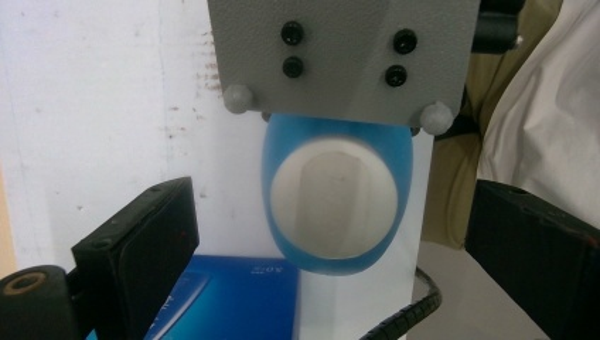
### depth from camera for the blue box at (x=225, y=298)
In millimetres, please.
299 millimetres.

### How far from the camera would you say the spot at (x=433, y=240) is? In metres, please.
0.509 metres.

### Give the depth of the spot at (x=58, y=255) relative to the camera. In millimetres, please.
389 millimetres.

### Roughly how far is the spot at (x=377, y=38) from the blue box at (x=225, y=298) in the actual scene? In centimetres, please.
28.6 centimetres.

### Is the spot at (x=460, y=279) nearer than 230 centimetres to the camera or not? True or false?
True.

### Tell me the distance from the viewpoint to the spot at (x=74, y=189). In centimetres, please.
36.8 centimetres.

